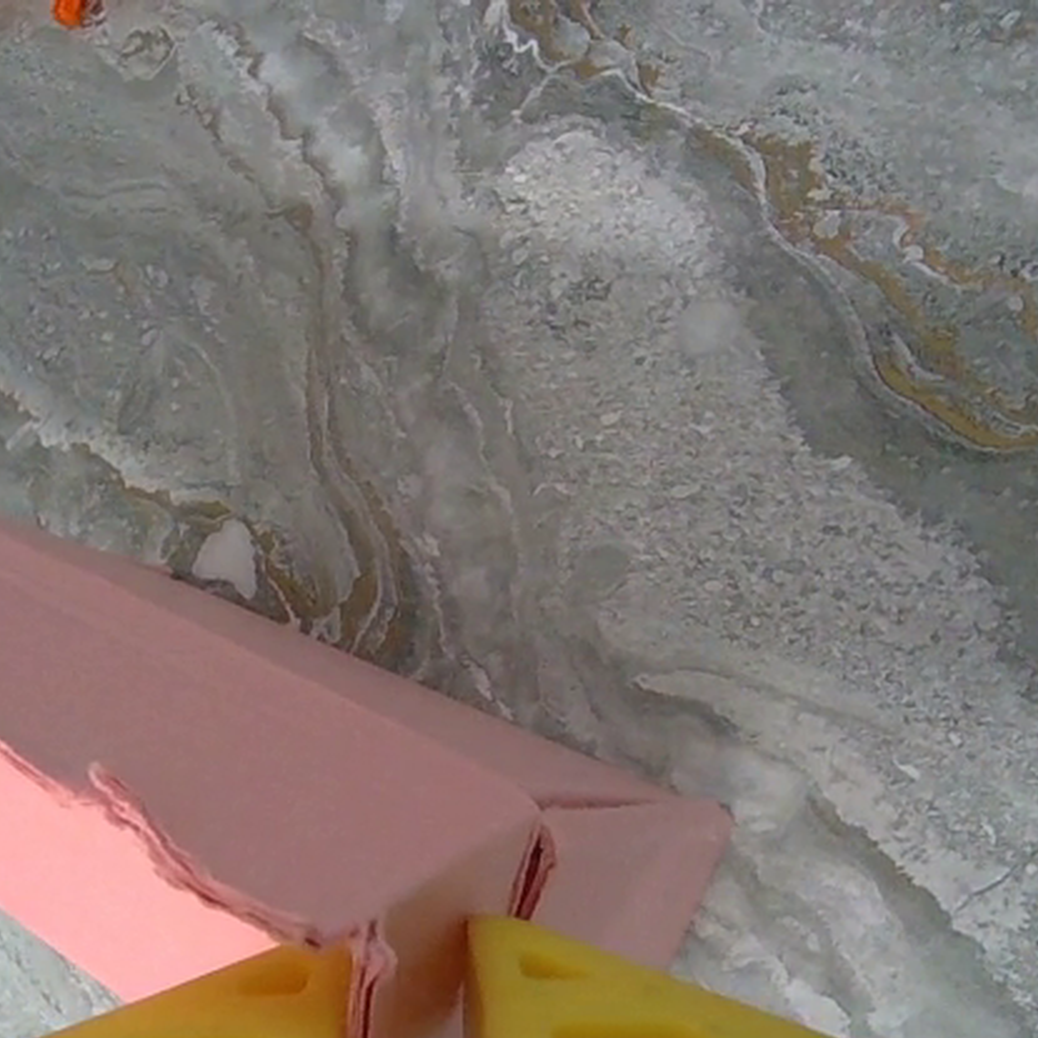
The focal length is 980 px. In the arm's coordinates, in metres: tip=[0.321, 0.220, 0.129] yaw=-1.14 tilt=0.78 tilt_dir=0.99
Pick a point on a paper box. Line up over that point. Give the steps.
Paper box: at (178, 726)
Going straight down, the gripper lands at: (414, 971)
Error right in the picture ≈ -0.020 m
Error up in the picture ≈ 0.024 m
Picture right, in the arm's axes = (cos(yaw), sin(yaw)) = (cos(-1.14), sin(-1.14)) = (0.418, -0.909)
Picture up, in the arm's axes = (-sin(yaw), cos(yaw)) = (0.909, 0.418)
Move = error right * picture right + error up * picture up = -0.020 * (0.418, -0.909) + 0.024 * (0.909, 0.418) = (0.013, 0.028) m
New position = tip + move = (0.321, 0.220) + (0.013, 0.028) = (0.334, 0.248) m
Length of the move = sqrt(0.013^2 + 0.028^2) = 0.031 m
Lined up before moving (within 0.02 m)? 0.031 >= 0.02, so no
